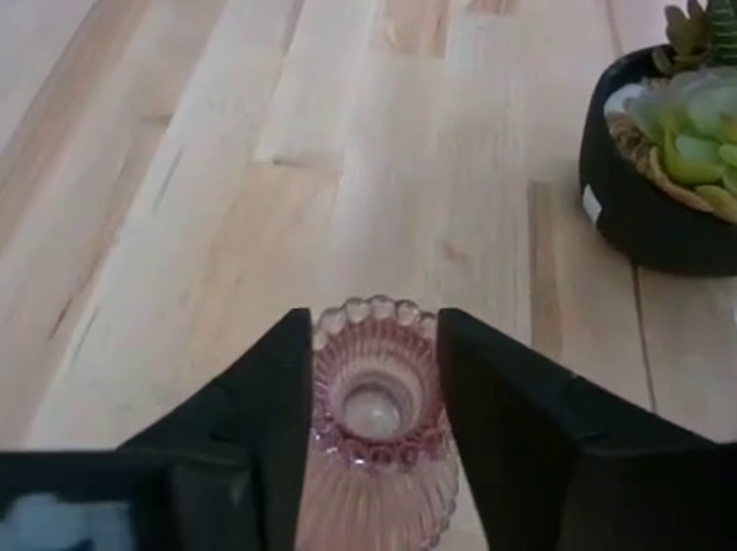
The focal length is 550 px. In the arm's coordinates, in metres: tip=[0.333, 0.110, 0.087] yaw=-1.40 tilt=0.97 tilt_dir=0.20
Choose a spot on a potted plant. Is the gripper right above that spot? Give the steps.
Potted plant: pixel (729, 145)
Where the gripper would land: (383, 377)
Error right in the image ≈ 0.114 m
Error up in the image ≈ 0.081 m
Image right, in the arm's axes = (cos(yaw), sin(yaw)) = (cos(-1.40), sin(-1.40)) = (0.170, -0.985)
Image up, in the arm's axes = (-sin(yaw), cos(yaw)) = (0.985, 0.170)
Move = error right × image right + error up × image up = 0.114 × (0.170, -0.985) + 0.081 × (0.985, 0.170) = (0.099, -0.099) m
New position = tip + move = (0.333, 0.110) + (0.099, -0.099) = (0.432, 0.011) m
Length of the move = √(0.099² + (-0.099)²) = 0.140 m
Lined up (within 0.02 m)? 0.140 ≥ 0.02, so no
